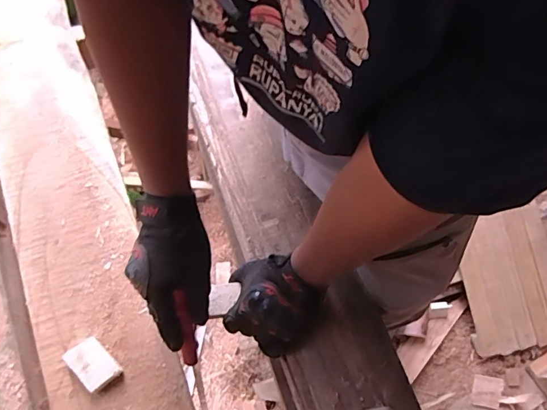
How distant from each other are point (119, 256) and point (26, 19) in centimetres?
50.0

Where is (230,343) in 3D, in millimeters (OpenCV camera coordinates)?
(-123, 399, 1218)

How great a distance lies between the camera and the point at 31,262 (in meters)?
0.618

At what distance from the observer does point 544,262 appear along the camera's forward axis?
1.261 m

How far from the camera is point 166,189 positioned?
1.549 feet

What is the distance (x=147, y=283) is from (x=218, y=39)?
24.8 centimetres

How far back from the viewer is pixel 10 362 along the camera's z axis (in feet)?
1.914

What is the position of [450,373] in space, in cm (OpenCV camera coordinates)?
(49.8, 48.2, 121.6)

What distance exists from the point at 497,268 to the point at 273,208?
32.64 inches

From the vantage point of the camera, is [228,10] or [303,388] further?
[303,388]

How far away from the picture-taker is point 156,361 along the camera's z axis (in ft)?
1.852

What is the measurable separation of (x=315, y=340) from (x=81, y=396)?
0.313 meters

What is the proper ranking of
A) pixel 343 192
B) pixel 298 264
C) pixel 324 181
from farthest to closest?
pixel 324 181 → pixel 298 264 → pixel 343 192

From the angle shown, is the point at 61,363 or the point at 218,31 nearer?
the point at 218,31

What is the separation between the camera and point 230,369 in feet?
3.993

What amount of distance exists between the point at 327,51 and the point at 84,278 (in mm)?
479

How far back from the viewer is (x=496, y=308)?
1.199m

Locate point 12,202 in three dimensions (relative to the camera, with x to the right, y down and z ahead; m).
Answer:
(-0.386, 0.000, 0.658)

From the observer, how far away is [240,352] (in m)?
1.212

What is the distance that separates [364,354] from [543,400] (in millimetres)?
870

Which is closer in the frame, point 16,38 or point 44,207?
point 44,207

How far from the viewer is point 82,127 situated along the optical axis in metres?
0.716

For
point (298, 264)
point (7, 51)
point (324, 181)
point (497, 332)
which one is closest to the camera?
point (298, 264)
